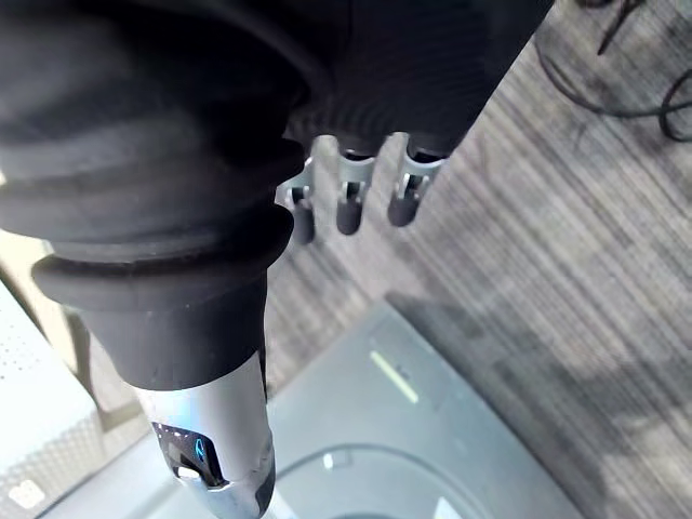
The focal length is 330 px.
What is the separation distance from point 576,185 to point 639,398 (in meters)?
0.322

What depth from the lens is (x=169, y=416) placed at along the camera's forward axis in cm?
6.3

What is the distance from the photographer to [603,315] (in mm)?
443

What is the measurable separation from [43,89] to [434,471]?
1.727 ft

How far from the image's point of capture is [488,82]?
83mm

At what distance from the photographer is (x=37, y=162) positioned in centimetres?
4.0

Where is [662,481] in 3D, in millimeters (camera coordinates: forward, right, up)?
(480, 502, -323)

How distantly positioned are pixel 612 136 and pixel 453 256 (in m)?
0.240

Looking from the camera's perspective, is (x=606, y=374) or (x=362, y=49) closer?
(x=362, y=49)

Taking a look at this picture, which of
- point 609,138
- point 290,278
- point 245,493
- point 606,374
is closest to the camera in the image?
point 245,493

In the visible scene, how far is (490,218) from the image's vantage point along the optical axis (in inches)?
18.72

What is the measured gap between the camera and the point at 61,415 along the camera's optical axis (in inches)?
13.87

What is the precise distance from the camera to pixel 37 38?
1.23 inches

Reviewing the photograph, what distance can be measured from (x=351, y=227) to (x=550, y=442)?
0.611 meters

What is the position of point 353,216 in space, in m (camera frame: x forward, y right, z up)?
(0.176, 0.009, 0.030)

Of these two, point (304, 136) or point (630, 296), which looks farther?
point (630, 296)

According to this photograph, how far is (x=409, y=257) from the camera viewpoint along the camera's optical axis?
570 millimetres
